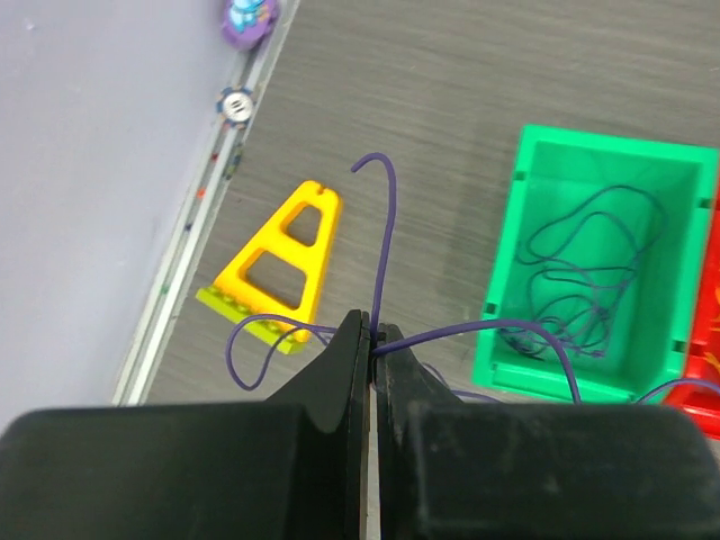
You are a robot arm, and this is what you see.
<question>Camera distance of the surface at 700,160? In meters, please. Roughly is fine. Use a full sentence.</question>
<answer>The z-distance from the camera to the surface at 700,160 is 0.29 metres.</answer>
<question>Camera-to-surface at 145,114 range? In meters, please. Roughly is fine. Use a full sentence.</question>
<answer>In camera coordinates, the surface at 145,114 has a depth of 0.43 metres.</answer>
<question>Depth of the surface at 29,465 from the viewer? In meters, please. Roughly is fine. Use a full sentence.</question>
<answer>The surface at 29,465 appears at a camera distance of 0.03 metres.</answer>
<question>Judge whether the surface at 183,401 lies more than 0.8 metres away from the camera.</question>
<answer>no</answer>
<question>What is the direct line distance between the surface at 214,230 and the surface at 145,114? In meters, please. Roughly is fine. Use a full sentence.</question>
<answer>distance from the surface at 214,230 to the surface at 145,114 is roughly 0.11 metres</answer>
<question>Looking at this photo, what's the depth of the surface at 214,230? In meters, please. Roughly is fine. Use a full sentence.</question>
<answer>Measured from the camera, the surface at 214,230 is 0.45 metres away.</answer>
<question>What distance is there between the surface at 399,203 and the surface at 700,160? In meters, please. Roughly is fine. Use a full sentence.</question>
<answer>The direct distance between the surface at 399,203 and the surface at 700,160 works out to 0.22 metres.</answer>
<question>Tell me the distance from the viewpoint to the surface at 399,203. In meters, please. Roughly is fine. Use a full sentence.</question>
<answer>The surface at 399,203 appears at a camera distance of 0.41 metres.</answer>
